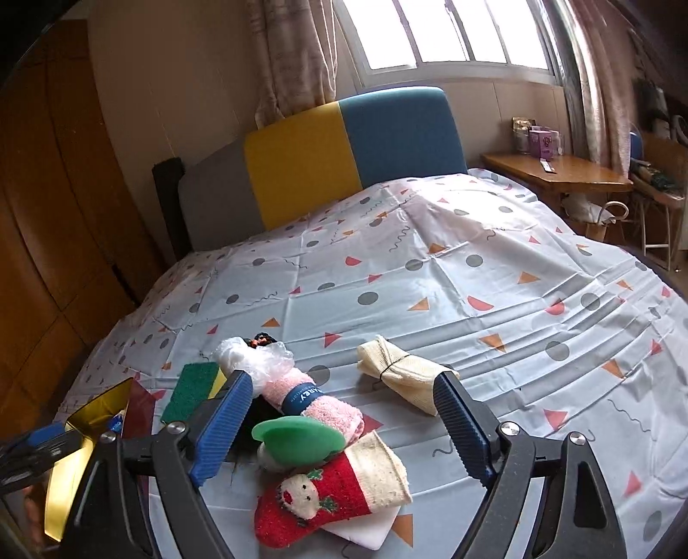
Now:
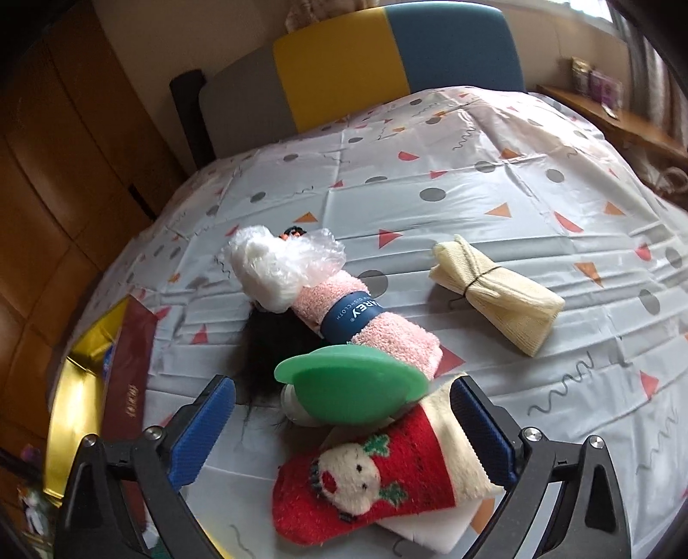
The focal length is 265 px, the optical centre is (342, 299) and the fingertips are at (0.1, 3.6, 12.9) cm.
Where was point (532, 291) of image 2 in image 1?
[427, 372]
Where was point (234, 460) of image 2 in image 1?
[225, 500]
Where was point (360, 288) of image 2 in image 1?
[307, 380]
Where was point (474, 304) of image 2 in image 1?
[388, 385]
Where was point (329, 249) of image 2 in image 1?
[282, 357]
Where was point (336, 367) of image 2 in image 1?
[292, 427]
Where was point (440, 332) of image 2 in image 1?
[364, 406]
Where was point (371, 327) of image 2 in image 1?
[312, 406]
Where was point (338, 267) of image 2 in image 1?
[290, 368]
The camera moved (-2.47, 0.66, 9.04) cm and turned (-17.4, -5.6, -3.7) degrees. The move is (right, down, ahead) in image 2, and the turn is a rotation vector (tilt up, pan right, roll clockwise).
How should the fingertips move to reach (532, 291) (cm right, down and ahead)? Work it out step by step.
Match in image 1: (427, 372)
Lens distortion: too large to triangulate
Estimated depth ≈ 14.1 cm
Right of the camera ≈ 12.5 cm
Down from the camera ≈ -0.5 cm
From the fingertips = (right, down, depth) - fingertips = (12.5, -0.5, 14.1) - (0.1, 3.6, 12.9) = (12.4, -4.1, 1.2) cm
Would the fingertips close on that exact spot? no
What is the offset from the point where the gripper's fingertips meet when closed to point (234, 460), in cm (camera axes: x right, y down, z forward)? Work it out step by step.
Match in image 1: (225, 500)
Lens distortion: too large to triangulate
Estimated depth ≈ 15.6 cm
Right of the camera ≈ -7.9 cm
Down from the camera ≈ 11.8 cm
From the fingertips = (right, down, depth) - fingertips = (-7.9, 11.8, 15.6) - (0.1, 3.6, 12.9) = (-8.0, 8.2, 2.7) cm
Would the fingertips close on that exact spot? no
